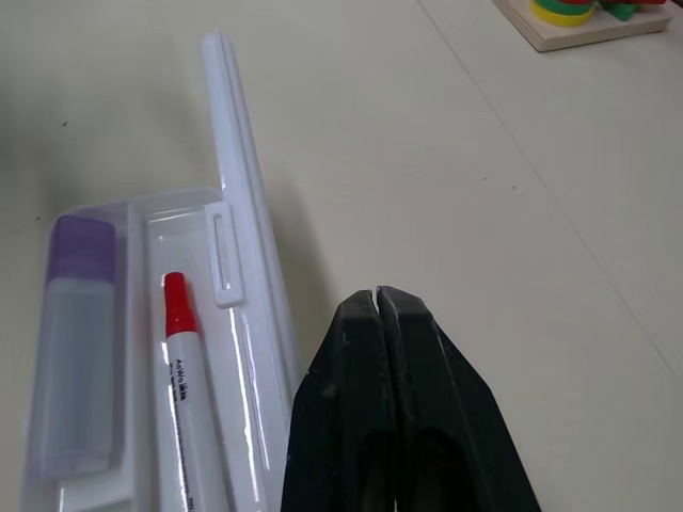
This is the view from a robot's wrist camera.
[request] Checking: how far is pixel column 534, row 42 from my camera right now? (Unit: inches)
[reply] 12.8
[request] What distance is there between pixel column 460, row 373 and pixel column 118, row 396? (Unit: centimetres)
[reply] 15.9
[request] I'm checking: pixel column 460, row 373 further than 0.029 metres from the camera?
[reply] Yes.
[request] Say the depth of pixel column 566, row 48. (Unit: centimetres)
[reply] 33.4
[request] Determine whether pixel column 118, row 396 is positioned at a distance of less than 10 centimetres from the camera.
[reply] No.
